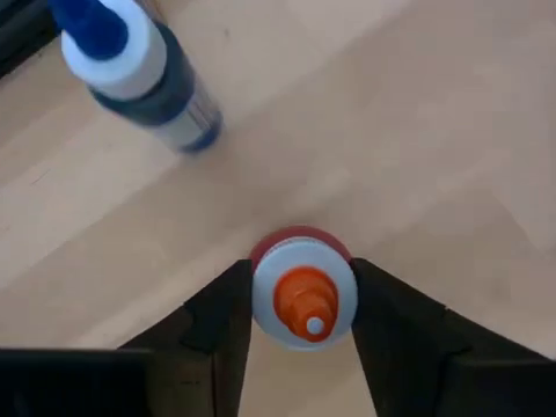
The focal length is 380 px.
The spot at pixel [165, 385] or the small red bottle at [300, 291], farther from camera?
It would be the small red bottle at [300, 291].

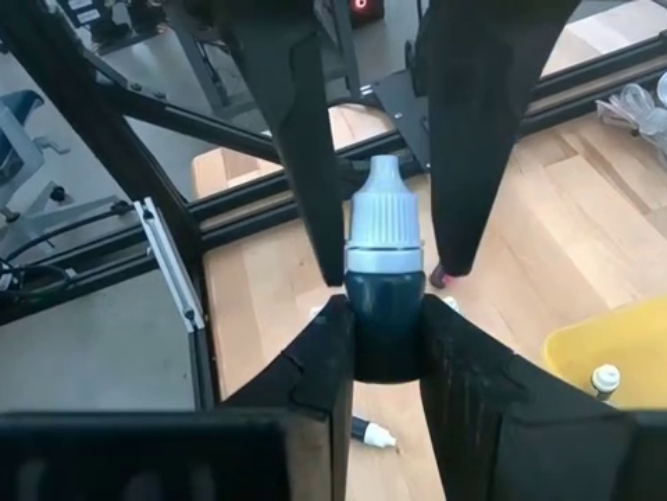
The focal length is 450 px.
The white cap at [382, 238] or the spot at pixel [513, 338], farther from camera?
It would be the spot at pixel [513, 338].

